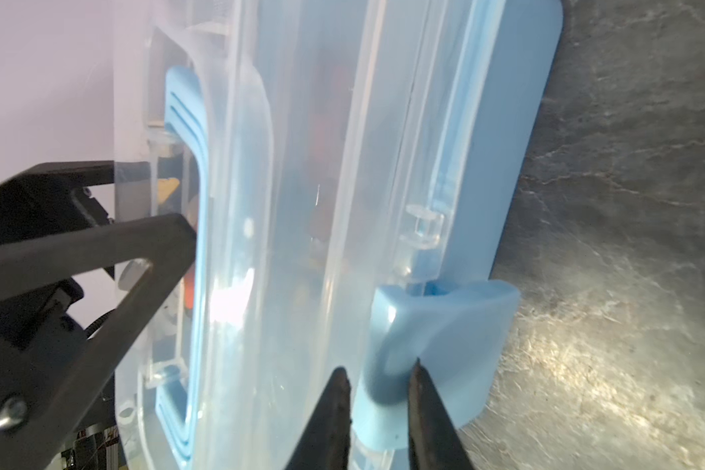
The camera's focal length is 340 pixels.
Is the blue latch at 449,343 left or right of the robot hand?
To line up with the blue latch at 449,343, the gripper must shift right.

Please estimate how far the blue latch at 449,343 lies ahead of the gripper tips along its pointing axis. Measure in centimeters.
The approach depth from the fingertips to the blue latch at 449,343 is about 0.6 cm.

